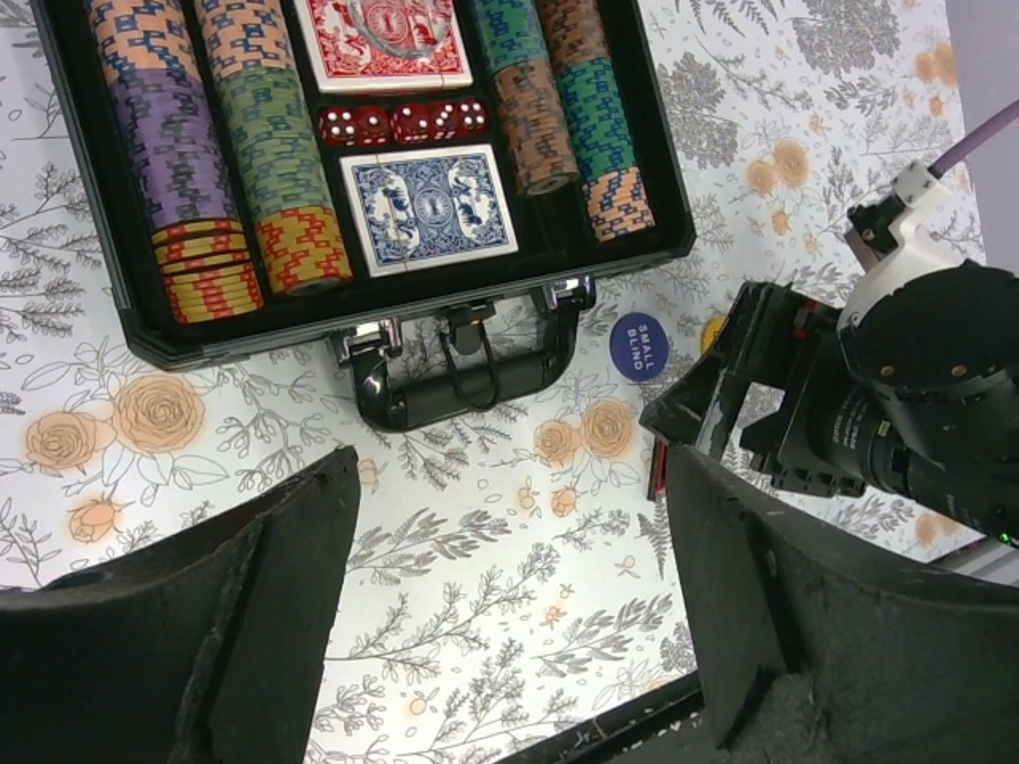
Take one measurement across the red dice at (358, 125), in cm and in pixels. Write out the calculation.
Actual size ~ 3.6 cm
Edge pixels: (320, 125), (387, 125)
Size in the image = 387 - 320 = 67 px
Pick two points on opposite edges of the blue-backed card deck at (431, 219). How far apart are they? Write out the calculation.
Actual size ~ 6.6 cm
Edge pixels: (419, 149), (440, 265)
Size in the image = sqrt((440 - 419)**2 + (265 - 149)**2) = 118 px
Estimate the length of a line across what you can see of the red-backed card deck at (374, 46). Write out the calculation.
Actual size ~ 8.7 cm
Edge pixels: (308, 46), (462, 46)
Size in the image = 462 - 308 = 154 px
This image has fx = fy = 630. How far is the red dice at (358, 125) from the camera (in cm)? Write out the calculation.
Distance from the camera = focal length * actual size / size in the image = 630 * 3.6 / 67 = 33.9 cm
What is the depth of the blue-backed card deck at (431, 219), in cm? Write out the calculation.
Distance from the camera = focal length * actual size / size in the image = 630 * 6.6 / 118 = 35.2 cm
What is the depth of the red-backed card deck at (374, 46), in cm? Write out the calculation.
Distance from the camera = focal length * actual size / size in the image = 630 * 8.7 / 154 = 35.6 cm
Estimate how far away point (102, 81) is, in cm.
27.3
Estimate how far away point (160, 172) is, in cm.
27.1
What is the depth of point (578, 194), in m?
0.389
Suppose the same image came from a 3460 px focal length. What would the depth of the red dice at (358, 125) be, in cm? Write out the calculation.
Distance from the camera = focal length * actual size / size in the image = 3460 * 3.6 / 67 = 185.9 cm
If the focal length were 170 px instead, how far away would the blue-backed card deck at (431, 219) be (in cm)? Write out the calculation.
Distance from the camera = focal length * actual size / size in the image = 170 * 6.6 / 118 = 9.5 cm
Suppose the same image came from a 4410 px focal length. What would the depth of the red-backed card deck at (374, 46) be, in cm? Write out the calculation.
Distance from the camera = focal length * actual size / size in the image = 4410 * 8.7 / 154 = 249.1 cm
